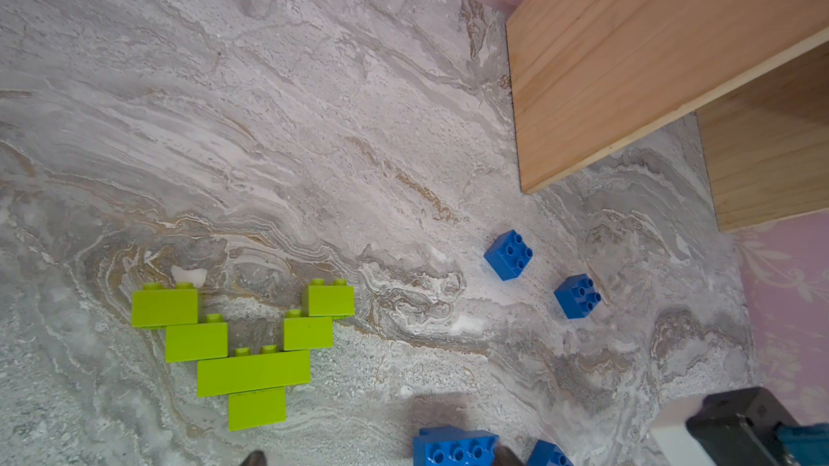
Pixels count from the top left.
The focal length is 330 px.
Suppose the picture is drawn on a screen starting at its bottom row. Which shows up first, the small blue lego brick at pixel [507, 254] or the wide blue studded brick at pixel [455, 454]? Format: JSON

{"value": "the wide blue studded brick"}

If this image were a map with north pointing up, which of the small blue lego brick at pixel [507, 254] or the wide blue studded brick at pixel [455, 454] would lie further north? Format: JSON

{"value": "the small blue lego brick"}

